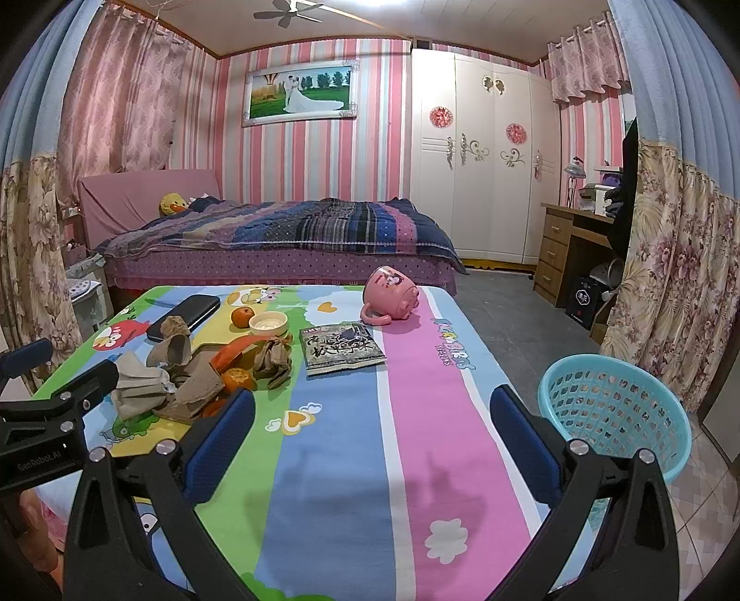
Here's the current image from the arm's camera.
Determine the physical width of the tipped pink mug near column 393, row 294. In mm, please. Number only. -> 91
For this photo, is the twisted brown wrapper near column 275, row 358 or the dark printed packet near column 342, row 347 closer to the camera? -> twisted brown wrapper
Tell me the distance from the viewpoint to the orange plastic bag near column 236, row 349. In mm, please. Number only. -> 302
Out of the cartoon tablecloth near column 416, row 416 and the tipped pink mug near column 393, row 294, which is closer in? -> cartoon tablecloth
